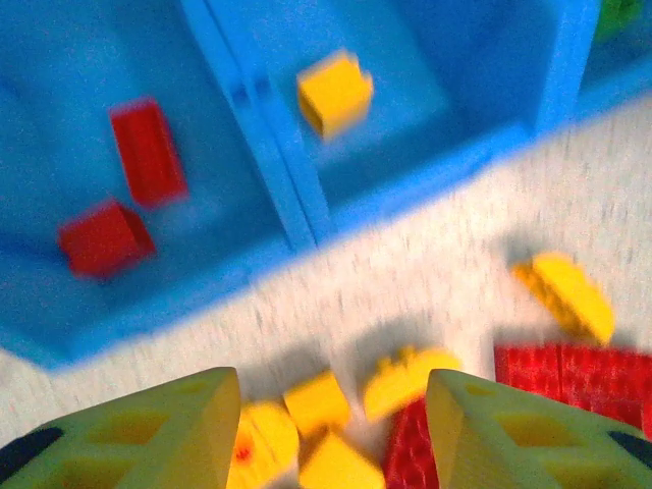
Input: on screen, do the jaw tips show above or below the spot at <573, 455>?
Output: In the 2D image, the jaw tips are above the spot at <573, 455>.
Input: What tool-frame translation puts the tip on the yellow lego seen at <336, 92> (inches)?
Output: That's 0.1 in to the right, 1.7 in up and 8.1 in forward.
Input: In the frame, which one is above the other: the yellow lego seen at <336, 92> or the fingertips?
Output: In the frame, the yellow lego seen at <336, 92> is above the fingertips.
